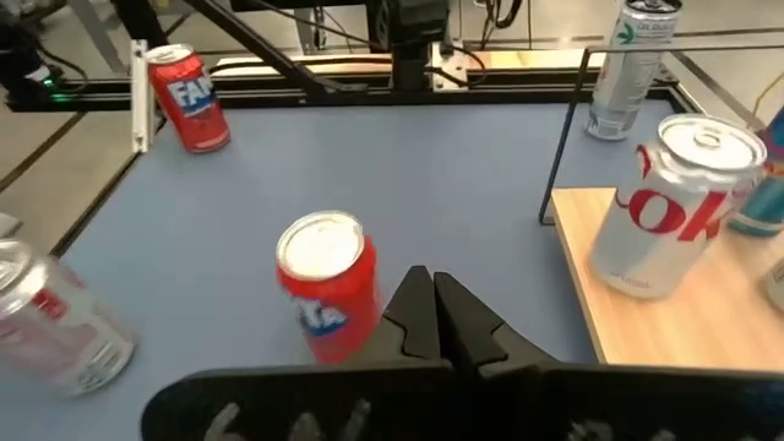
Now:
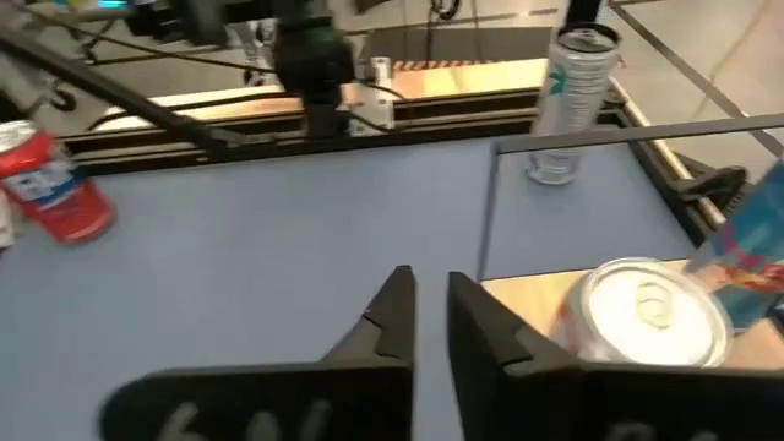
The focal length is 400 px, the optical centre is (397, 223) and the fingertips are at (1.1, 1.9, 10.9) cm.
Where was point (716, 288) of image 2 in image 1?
[758, 183]
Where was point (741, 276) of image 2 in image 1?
[777, 166]
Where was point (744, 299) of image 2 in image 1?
[781, 191]
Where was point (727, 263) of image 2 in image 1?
[767, 160]
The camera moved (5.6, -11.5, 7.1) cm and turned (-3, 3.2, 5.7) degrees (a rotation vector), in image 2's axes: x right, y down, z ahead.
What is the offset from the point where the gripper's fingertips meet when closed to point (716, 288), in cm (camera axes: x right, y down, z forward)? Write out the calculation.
Same point in image 1: (758, 183)
Lens distortion: small
Corrected for the turn = (758, 183) rotated by (3, -3.2, -5.7) degrees = (716, 131)
Parallax in y = 131 - 288 = -157 px
Pixels from centre = 131 - 223 = -92 px
Depth = (focal length * move down - pixels from centre * move ahead) / parallax = (400 * (-11.5) - (-92) * 7.1) / (-157) = (-4600 - (-653.2)) / (-157) = -3946.8 / (-157) = 25.1 cm
Right of the camera ≈ 20.2 cm
Down from the camera ≈ 4.2 cm
Offset = (right, down, depth) - fingertips = (20.2, 4.2, 25.1) - (1.1, 1.9, 10.9) = (19.1, 2.3, 14.2) cm
Between the fingers? no
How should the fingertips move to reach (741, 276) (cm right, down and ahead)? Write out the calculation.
Same point in image 1: (777, 166)
Lens distortion: small
Corrected for the turn = (777, 166) rotated by (3, -3.2, -5.7) degrees = (732, 113)
Parallax in y = 113 - 276 = -163 px
Pixels from centre = 113 - 223 = -110 px
Depth = (focal length * move down - pixels from centre * move ahead) / parallax = (400 * (-11.5) - (-110) * 7.1) / (-163) = (-4600 - (-781)) / (-163) = -3819 / (-163) = 23.4 cm
Right of the camera ≈ 20.4 cm
Down from the camera ≈ 3.2 cm
Offset = (right, down, depth) - fingertips = (20.4, 3.2, 23.4) - (1.1, 1.9, 10.9) = (19.3, 1.3, 12.5) cm
Between the fingers? no
